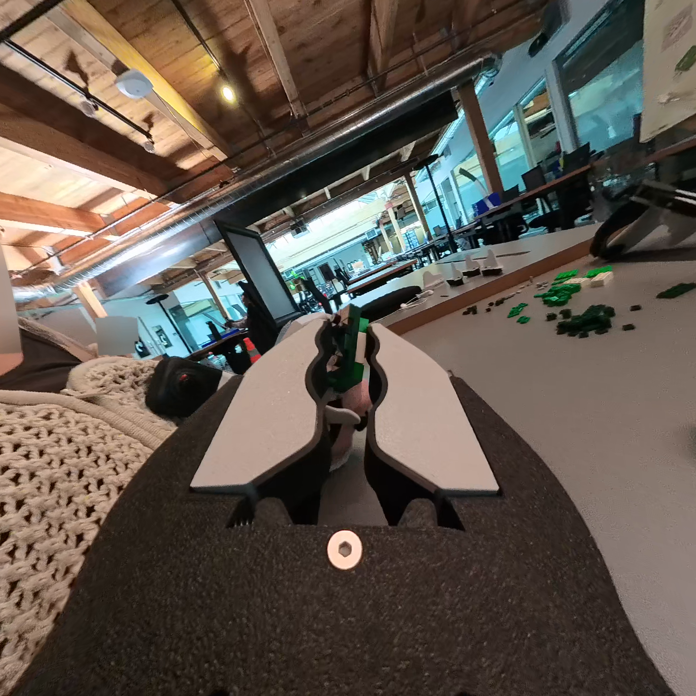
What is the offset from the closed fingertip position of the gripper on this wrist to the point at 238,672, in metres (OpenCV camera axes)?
(-0.014, 0.051, -0.106)

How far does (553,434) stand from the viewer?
218 millimetres

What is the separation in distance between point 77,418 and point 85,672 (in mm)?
172

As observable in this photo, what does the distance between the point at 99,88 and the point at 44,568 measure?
4.446 m

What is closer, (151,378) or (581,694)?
(581,694)

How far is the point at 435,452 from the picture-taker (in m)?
0.070

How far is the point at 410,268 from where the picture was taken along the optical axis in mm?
3104

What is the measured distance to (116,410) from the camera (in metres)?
0.183

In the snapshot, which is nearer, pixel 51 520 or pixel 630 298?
pixel 51 520

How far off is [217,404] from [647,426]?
25.9 cm

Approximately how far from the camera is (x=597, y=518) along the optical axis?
0.507 ft

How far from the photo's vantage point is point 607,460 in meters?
0.181

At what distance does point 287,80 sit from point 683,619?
4520mm

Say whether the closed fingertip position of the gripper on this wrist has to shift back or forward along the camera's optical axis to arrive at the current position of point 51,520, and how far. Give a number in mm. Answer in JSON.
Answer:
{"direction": "back", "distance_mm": 18}

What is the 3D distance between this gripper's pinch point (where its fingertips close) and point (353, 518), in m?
0.163

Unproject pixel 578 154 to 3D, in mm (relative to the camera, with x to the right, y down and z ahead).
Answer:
(2380, -2005, 3022)

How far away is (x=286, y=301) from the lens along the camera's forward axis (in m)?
0.933

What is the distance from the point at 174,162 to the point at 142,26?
2089 mm

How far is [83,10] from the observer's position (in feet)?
6.860

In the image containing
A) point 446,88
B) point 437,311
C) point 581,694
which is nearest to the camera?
point 581,694

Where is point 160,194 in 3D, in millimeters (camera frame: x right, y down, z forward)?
(-2802, -2287, 4361)

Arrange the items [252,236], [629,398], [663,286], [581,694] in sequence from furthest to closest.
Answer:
1. [252,236]
2. [663,286]
3. [629,398]
4. [581,694]

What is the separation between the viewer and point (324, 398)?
15.4 centimetres

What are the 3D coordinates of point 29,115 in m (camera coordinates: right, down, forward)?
(-3.040, -2.223, 2.791)

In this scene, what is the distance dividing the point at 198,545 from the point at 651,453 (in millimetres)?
241

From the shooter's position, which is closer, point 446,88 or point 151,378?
point 151,378

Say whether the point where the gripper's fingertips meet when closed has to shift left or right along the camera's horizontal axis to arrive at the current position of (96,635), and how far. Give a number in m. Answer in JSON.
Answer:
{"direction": "left", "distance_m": 0.036}
